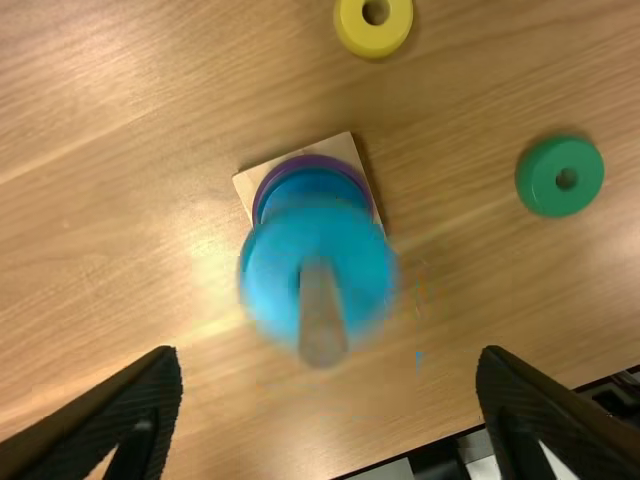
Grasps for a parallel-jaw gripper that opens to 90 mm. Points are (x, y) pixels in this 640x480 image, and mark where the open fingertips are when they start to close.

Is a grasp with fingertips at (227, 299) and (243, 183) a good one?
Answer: No

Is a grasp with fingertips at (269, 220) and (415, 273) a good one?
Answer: No

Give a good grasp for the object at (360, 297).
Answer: [[248, 322], [396, 299]]

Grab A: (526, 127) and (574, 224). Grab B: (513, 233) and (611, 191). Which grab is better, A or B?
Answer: A

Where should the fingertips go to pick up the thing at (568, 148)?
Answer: [[536, 227], [572, 121]]

